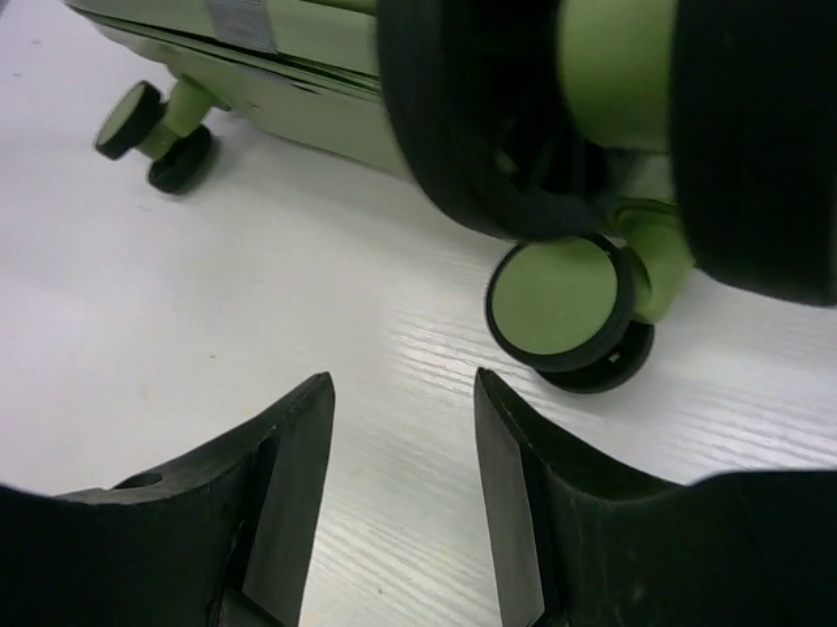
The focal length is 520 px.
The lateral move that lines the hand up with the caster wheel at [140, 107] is 0.157 m to the left.
